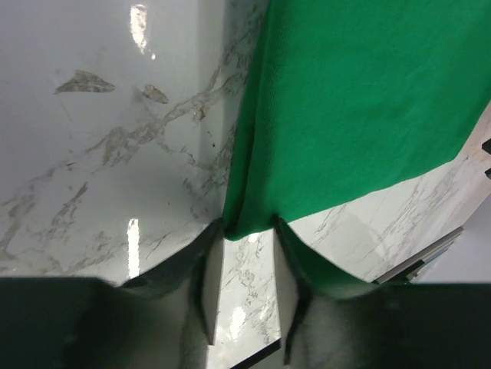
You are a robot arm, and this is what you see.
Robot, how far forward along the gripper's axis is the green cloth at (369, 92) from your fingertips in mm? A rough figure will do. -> 47
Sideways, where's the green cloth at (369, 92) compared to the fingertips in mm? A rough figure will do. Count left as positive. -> -60
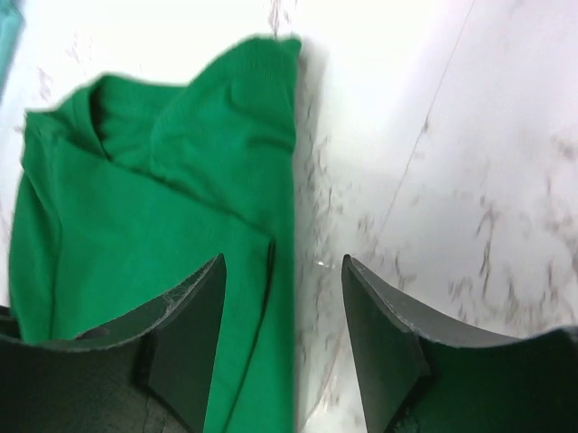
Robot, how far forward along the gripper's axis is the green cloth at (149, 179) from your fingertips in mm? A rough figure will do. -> 64
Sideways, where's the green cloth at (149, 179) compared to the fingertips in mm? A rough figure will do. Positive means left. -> 75
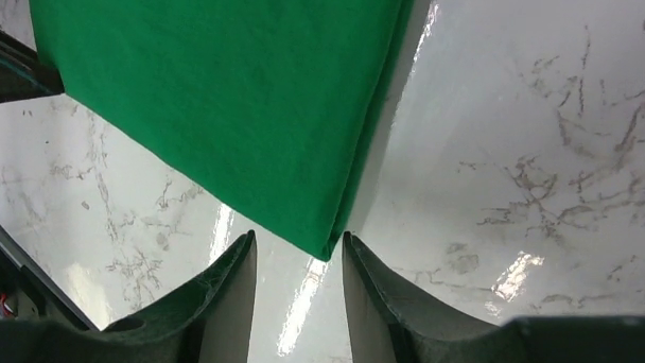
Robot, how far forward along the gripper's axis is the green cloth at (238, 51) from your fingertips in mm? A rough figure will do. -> 73
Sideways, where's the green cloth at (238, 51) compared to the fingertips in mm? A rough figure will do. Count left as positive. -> 25
